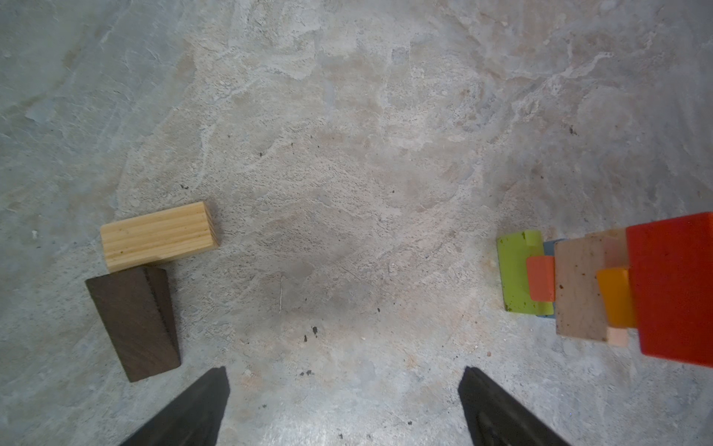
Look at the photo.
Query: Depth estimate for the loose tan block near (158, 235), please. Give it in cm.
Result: 15.9 cm
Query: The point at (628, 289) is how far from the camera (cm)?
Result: 12.8 cm
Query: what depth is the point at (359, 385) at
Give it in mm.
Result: 180 mm
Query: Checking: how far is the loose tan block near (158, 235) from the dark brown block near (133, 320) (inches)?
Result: 1.9 in
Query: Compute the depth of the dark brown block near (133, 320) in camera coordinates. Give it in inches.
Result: 5.8 in
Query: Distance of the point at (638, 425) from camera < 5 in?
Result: No
